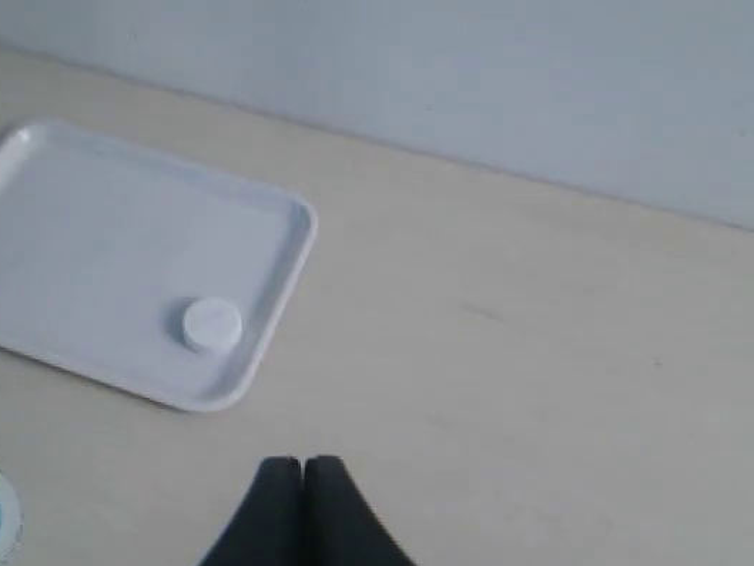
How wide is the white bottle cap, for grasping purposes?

Edge to edge, the white bottle cap spans 1.6 inches.

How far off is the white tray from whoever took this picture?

The estimated depth of the white tray from the camera is 20.4 inches.

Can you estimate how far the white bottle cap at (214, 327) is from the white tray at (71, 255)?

Between the white tray at (71, 255) and the white bottle cap at (214, 327), the distance is 4.9 inches.

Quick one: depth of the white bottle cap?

The depth at the white bottle cap is 19.1 inches.

